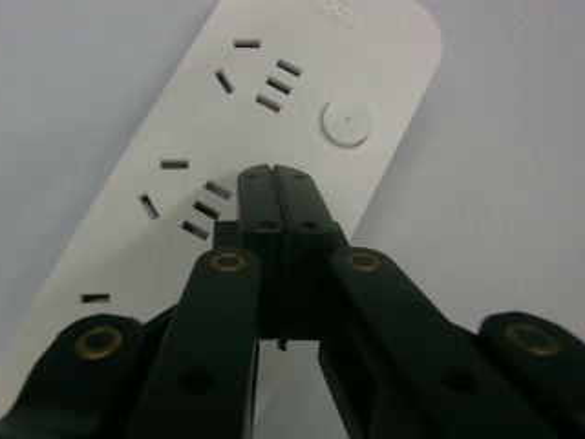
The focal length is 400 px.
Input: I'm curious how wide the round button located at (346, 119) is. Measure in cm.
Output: 1.4 cm
